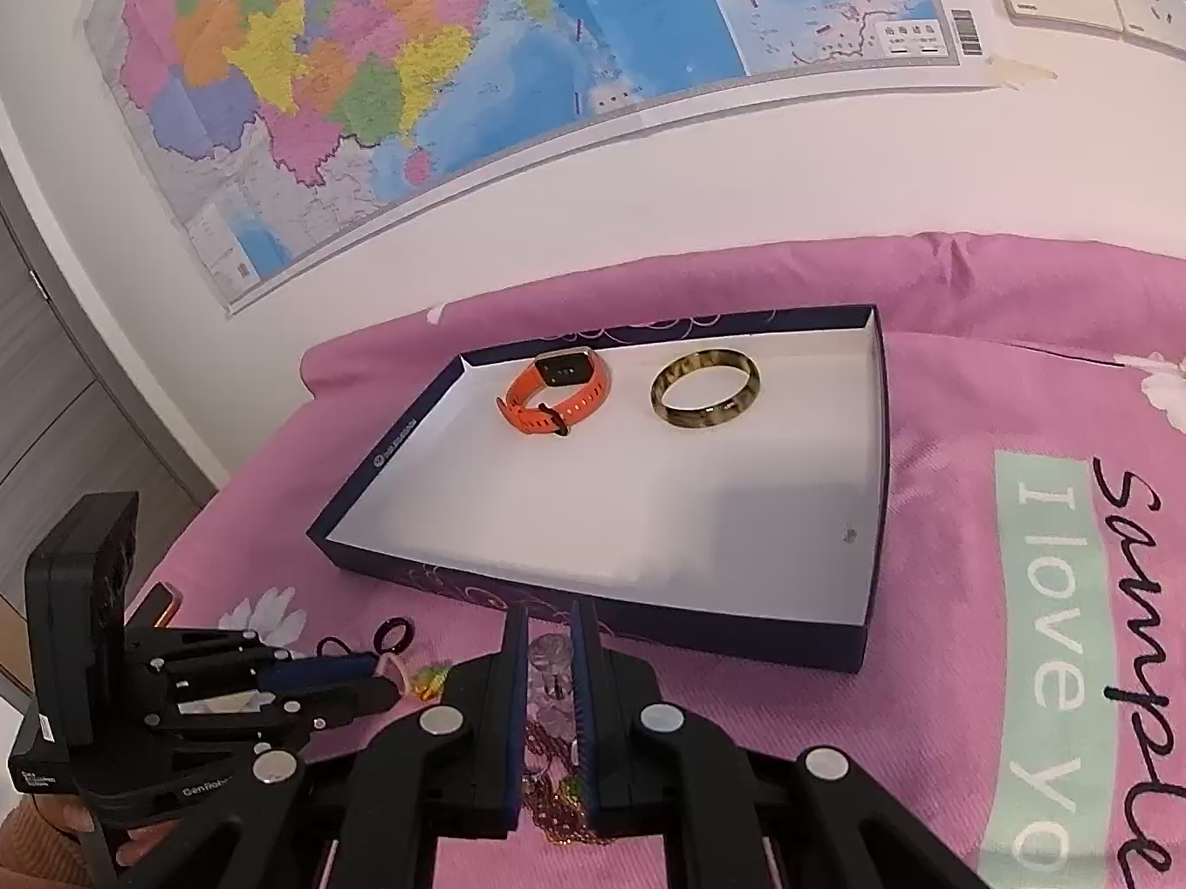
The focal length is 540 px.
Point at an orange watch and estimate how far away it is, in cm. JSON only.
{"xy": [583, 368], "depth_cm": 33.5}
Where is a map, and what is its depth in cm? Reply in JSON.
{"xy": [311, 53], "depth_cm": 32.5}
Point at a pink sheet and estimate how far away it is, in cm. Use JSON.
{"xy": [961, 628], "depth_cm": 13.7}
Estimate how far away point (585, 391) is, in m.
0.31
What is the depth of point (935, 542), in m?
0.17
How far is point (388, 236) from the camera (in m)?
0.47
